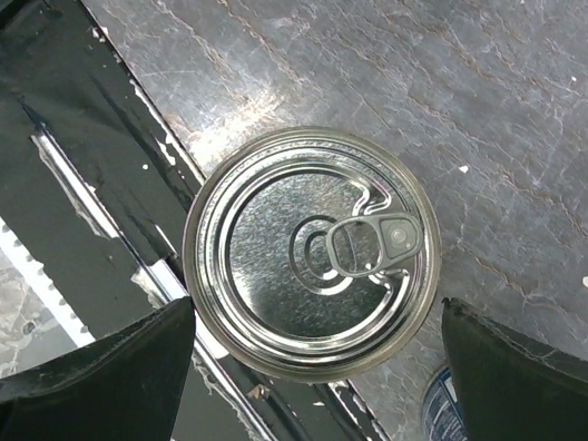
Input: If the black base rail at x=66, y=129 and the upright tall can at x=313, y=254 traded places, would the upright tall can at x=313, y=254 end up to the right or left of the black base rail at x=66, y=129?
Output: left
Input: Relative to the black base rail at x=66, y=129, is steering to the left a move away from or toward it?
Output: toward
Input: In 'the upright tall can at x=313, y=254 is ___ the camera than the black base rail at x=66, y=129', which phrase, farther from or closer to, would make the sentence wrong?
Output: farther from
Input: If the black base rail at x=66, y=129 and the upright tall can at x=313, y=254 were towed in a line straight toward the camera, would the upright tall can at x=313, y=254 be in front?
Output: yes
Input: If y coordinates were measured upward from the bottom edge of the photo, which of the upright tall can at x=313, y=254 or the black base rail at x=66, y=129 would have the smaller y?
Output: the upright tall can
